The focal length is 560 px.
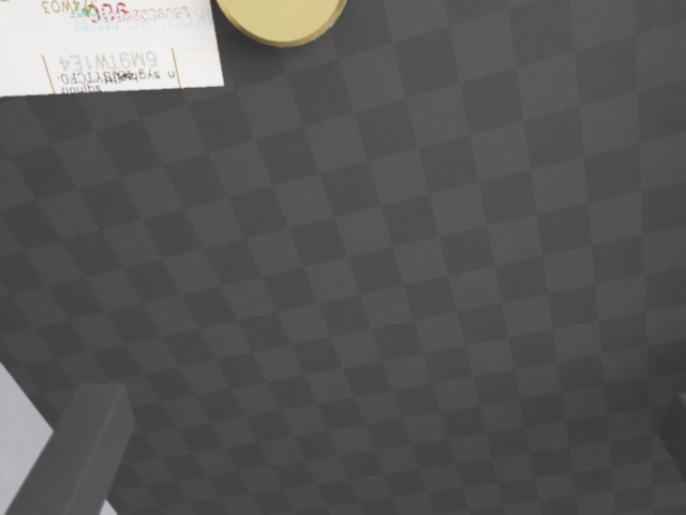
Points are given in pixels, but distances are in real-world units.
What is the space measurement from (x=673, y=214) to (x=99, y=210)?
17.82 inches

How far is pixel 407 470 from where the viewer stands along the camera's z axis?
23.52 inches

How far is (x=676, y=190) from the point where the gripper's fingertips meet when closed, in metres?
0.406

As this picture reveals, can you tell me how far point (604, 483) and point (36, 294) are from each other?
0.591m

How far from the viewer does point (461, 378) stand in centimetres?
52.8

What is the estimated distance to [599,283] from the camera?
18.36 inches

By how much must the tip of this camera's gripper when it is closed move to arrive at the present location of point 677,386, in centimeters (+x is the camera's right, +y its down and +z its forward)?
(29.8, 9.1, 41.5)

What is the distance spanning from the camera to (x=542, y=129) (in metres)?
0.404

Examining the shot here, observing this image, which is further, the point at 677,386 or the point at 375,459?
the point at 375,459

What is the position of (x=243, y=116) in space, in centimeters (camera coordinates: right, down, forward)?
(-7.3, -10.3, 41.2)

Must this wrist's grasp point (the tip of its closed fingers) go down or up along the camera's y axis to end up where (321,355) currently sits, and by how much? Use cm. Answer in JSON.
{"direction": "down", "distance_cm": 6.4}

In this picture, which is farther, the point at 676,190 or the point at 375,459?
the point at 375,459

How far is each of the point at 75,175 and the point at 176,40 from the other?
0.140 metres

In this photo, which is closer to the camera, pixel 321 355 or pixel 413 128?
pixel 413 128

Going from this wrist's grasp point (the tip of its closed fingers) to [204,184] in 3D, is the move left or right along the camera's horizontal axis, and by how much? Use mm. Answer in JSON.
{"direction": "left", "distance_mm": 119}

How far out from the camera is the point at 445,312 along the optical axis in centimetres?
49.1

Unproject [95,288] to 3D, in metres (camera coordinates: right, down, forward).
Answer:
(-0.219, 0.027, 0.500)

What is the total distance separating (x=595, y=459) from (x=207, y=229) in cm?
44.7

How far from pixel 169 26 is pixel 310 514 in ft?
1.732

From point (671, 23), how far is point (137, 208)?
40.5 centimetres

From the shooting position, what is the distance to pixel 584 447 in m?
0.565

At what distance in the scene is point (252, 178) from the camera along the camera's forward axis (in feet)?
1.433

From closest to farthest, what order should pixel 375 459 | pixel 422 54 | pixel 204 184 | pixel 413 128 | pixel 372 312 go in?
1. pixel 422 54
2. pixel 413 128
3. pixel 204 184
4. pixel 372 312
5. pixel 375 459

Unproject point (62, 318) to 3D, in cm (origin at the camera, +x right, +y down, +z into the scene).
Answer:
(-25.8, 5.6, 51.9)

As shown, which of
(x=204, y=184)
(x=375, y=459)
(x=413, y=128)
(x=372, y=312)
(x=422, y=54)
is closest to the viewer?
(x=422, y=54)

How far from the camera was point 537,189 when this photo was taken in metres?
0.427

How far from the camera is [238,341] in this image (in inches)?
20.52
